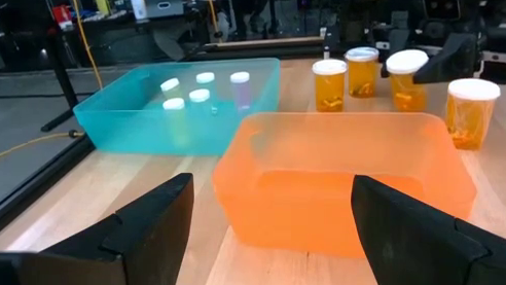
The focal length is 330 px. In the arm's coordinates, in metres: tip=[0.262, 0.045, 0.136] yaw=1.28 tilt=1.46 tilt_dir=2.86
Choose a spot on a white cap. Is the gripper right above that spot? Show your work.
White cap: at (404, 62)
Going straight down, the gripper lands: below the image
Offset right in the image ≈ 0.184 m
Offset up in the image ≈ 0.319 m
Image right, in the arm's axes = (cos(yaw), sin(yaw)) = (cos(1.28), sin(1.28)) = (0.287, 0.958)
Image up, in the arm's axes = (-sin(yaw), cos(yaw)) = (-0.958, 0.287)
Move = offset right · image right + offset up · image up = 0.184 · (0.287, 0.958) + 0.319 · (-0.958, 0.287) = (-0.253, 0.268) m
New position = tip + move = (0.262, 0.045) + (-0.253, 0.268) = (0.009, 0.313) m
Distance to move = √((-0.253)² + 0.268²) = 0.369 m
Lined up (within 0.02 m)? 0.369 ≥ 0.02, so no
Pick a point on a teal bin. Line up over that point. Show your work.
Teal bin: at (123, 118)
Going straight down, the gripper lands: below the image
Offset right in the image ≈ -0.174 m
Offset up in the image ≈ 0.300 m
Image right, in the arm's axes = (cos(yaw), sin(yaw)) = (cos(1.28), sin(1.28)) = (0.287, 0.958)
Image up, in the arm's axes = (-sin(yaw), cos(yaw)) = (-0.958, 0.287)
Move = offset right · image right + offset up · image up = -0.174 · (0.287, 0.958) + 0.300 · (-0.958, 0.287) = (-0.337, -0.081) m
New position = tip + move = (0.262, 0.045) + (-0.337, -0.081) = (-0.075, -0.036) m
Distance to move = √((-0.337)² + (-0.081)²) = 0.347 m
Lined up already (within 0.02 m)? 0.347 ≥ 0.02, so no
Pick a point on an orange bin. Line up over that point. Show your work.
Orange bin: at (297, 154)
Going straight down, the gripper lands: below the image
Offset right in the image ≈ 0.036 m
Offset up in the image ≈ 0.235 m
Image right, in the arm's axes = (cos(yaw), sin(yaw)) = (cos(1.28), sin(1.28)) = (0.287, 0.958)
Image up, in the arm's axes = (-sin(yaw), cos(yaw)) = (-0.958, 0.287)
Move = offset right · image right + offset up · image up = 0.036 · (0.287, 0.958) + 0.235 · (-0.958, 0.287) = (-0.215, 0.102) m
New position = tip + move = (0.262, 0.045) + (-0.215, 0.102) = (0.047, 0.147) m
Distance to move = √((-0.215)² + 0.102²) = 0.238 m
Lined up already (within 0.02 m)? 0.238 ≥ 0.02, so no
